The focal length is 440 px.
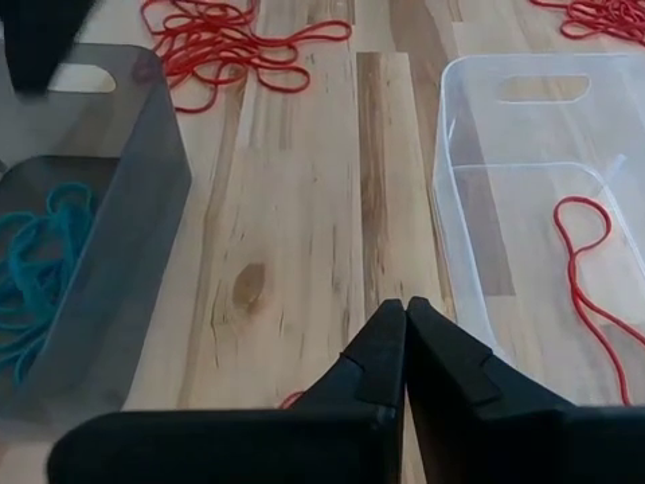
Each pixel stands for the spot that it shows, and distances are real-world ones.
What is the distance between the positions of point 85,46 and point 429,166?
213mm

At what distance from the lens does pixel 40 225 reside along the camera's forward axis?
0.280 m

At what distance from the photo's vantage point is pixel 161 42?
1.241 feet

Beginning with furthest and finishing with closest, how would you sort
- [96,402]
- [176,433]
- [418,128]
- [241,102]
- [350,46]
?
[350,46], [241,102], [418,128], [96,402], [176,433]

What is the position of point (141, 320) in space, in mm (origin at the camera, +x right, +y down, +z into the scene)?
(-93, 41, 235)

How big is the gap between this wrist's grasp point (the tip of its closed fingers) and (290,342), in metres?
0.137

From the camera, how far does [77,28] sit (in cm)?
18.5

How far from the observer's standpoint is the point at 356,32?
38.2 cm

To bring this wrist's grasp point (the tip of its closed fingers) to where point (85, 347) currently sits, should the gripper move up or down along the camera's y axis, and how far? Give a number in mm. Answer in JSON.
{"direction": "down", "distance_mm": 23}

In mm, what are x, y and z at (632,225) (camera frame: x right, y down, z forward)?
(200, -11, 262)

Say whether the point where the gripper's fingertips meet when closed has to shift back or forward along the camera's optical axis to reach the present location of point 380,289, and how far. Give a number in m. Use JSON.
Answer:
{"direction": "forward", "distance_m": 0.141}

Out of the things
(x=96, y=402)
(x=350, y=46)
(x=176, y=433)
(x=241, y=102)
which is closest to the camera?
(x=176, y=433)

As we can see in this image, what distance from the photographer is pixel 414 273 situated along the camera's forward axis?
0.253 metres

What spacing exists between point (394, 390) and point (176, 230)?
23.9 cm

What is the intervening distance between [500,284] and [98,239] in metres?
0.204

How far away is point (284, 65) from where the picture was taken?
35.8 centimetres

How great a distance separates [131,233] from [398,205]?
15.5 cm

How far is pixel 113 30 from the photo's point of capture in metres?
0.393

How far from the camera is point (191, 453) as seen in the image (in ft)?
0.117

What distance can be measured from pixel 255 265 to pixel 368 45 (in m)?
0.228

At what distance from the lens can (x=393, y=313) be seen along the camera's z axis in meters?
0.091

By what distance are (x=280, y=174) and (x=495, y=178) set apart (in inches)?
5.75

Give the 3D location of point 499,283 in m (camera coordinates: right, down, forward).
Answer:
(0.103, 0.024, 0.246)

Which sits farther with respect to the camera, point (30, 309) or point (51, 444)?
point (30, 309)

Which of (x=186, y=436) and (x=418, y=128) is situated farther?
(x=418, y=128)

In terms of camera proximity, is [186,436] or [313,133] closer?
[186,436]

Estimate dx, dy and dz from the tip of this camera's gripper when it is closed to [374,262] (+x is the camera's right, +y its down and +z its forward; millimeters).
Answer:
(9, -6, 150)
